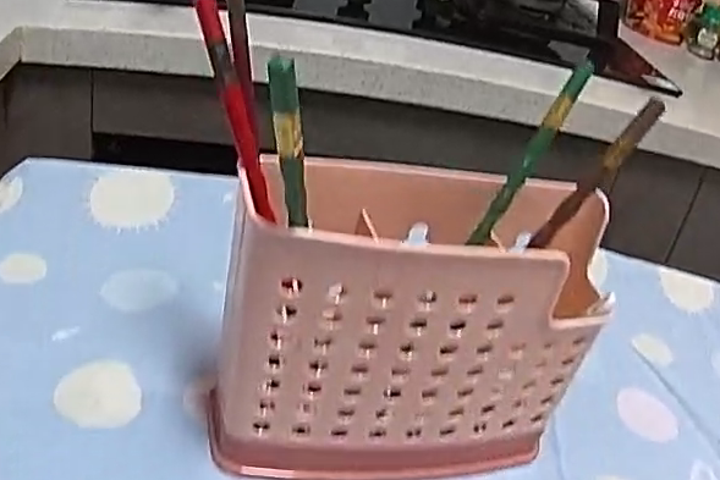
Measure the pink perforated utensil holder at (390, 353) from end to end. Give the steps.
Real size: about 15.7 cm
Opposite edges: (397, 479), (428, 169)
Size in the image = sqrt((428 - 397)^2 + (479 - 169)^2) = 312 px
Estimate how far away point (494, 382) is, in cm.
34.9
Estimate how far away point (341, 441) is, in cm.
36.0
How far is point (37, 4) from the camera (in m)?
0.738
